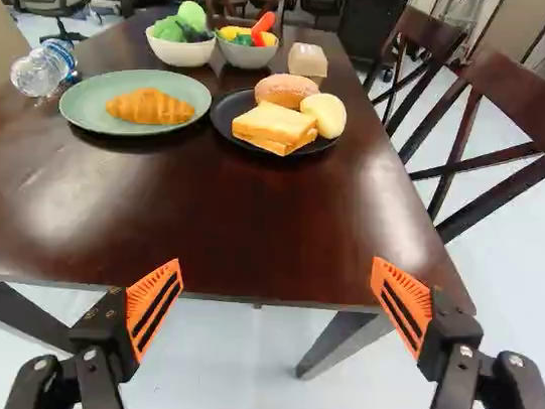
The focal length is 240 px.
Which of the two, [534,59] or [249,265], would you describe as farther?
[534,59]

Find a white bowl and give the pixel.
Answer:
[182, 52]

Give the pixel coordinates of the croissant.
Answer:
[152,106]

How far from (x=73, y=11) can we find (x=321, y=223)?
10.089 ft

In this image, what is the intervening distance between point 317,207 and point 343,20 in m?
3.485

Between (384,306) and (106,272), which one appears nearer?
(384,306)

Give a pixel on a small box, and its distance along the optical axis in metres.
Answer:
(306, 60), 0.587 metres

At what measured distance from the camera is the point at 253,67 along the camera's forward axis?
0.645 metres

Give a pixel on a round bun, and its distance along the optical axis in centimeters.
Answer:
[285,89], 48.0 centimeters

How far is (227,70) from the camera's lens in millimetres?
644

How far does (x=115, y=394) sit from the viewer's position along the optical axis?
0.089 meters

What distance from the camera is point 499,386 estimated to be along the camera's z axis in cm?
9.3

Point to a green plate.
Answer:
(89, 120)

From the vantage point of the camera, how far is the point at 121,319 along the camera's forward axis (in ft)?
0.375

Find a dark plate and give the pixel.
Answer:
(227,116)

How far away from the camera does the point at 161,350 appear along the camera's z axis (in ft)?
2.544

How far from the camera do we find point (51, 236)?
26.2cm

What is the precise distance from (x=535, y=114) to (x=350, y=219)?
1.328 ft

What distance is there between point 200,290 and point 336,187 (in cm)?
24.0

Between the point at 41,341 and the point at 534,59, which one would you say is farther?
the point at 534,59

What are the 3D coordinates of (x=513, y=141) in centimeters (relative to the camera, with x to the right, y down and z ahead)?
(224.8, -58.9, 216.9)

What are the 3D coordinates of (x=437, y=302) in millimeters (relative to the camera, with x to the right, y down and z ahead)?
(84, 50, 119)

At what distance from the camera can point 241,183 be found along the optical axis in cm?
35.4
